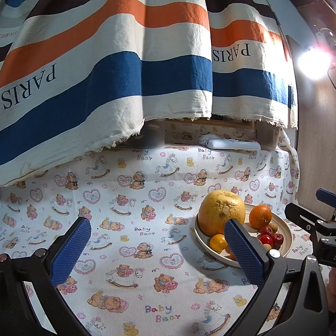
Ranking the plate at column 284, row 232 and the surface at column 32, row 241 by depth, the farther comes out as the plate at column 284, row 232.
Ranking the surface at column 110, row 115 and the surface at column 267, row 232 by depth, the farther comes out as the surface at column 267, row 232.
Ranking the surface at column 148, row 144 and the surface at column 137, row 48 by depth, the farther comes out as the surface at column 148, row 144.
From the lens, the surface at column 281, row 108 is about 28.0 cm away.
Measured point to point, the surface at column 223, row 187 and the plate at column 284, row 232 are 18.0 cm apart.
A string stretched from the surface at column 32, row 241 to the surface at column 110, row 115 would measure 27.3 cm.
